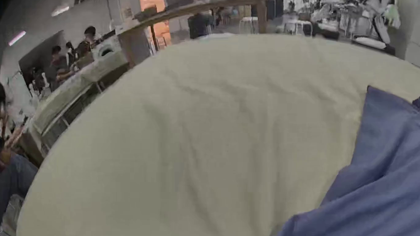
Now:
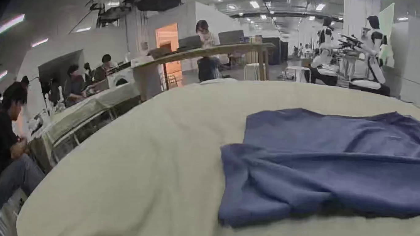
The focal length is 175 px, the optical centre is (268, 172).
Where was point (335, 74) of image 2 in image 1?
[336, 30]
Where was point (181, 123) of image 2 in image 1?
[185, 86]
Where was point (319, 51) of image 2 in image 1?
[319, 6]
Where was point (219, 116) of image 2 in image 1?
[230, 75]
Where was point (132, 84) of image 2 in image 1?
[119, 52]
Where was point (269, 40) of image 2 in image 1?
out of view
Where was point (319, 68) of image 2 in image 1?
[319, 23]
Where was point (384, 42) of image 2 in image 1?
[391, 2]
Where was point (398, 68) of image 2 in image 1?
[404, 30]
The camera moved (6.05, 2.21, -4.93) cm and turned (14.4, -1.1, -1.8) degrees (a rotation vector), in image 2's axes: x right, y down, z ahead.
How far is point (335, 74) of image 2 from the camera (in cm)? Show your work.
Match in image 1: (336, 30)
Lens distortion: too large to triangulate
Estimated depth ≈ 302.5 cm
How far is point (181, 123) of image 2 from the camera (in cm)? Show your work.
Match in image 1: (185, 86)
Lens distortion: too large to triangulate
Estimated depth ≈ 42.9 cm
